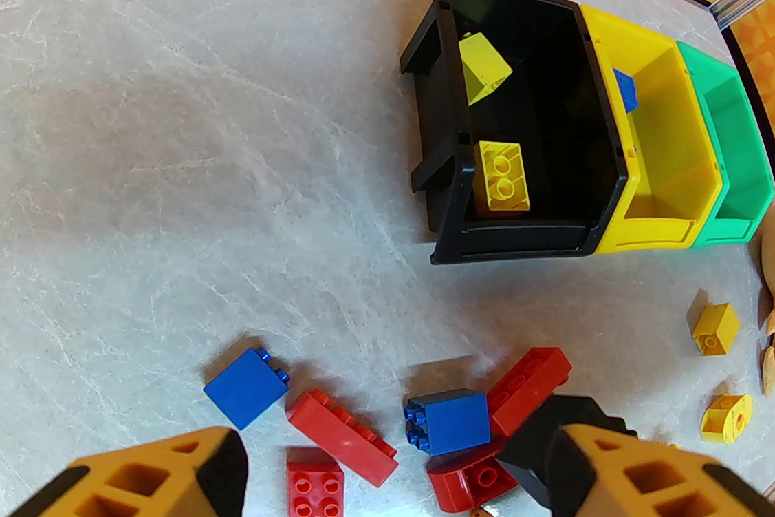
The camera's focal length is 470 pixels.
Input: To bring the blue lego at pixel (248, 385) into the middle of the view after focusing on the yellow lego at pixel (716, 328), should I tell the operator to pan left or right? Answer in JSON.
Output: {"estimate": "left"}
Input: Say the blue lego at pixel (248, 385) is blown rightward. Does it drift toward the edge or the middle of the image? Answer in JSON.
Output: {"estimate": "the middle"}
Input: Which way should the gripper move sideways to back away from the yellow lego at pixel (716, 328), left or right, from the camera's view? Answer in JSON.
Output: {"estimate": "left"}
